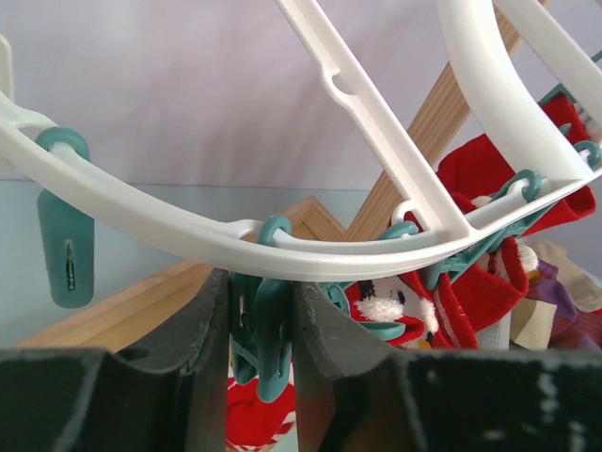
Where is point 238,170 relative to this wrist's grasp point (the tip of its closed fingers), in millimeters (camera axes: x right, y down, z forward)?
(-92, -111, 525)

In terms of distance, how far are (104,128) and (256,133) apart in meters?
0.218

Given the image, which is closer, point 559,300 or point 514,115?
point 514,115

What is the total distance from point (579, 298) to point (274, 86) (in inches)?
22.64

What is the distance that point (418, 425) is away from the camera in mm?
36

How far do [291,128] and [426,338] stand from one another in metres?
0.486

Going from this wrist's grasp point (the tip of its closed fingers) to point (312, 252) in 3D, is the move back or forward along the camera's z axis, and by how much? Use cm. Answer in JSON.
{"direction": "back", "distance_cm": 2.7}

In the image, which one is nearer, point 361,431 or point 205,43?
point 361,431

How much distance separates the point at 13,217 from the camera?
512 millimetres

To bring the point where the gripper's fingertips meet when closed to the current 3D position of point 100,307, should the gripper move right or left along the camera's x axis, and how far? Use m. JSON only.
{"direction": "left", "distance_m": 0.210}

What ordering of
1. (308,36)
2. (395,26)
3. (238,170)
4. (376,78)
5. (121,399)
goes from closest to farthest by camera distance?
(121,399), (308,36), (395,26), (376,78), (238,170)

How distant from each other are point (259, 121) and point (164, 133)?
0.140 m

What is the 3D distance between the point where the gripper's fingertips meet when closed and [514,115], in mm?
137

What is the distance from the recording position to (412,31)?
560 mm

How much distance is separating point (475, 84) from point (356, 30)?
383 mm

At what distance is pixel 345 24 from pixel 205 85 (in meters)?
0.195

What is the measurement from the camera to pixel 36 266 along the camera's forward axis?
0.483 m

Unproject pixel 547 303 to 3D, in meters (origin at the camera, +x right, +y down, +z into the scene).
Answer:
(0.347, 0.110, 0.598)

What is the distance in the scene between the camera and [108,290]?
0.502 metres

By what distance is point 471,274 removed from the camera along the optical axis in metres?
0.222

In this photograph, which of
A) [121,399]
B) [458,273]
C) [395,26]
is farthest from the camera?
[395,26]

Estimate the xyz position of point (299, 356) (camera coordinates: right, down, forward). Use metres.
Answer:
(-0.001, 0.035, 0.110)

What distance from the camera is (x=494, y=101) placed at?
0.194 m

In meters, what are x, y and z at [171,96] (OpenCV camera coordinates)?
(-0.172, -0.171, 0.522)

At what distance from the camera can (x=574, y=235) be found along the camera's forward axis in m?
0.834

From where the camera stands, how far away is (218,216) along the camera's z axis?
2.130ft

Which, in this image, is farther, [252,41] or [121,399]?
[252,41]
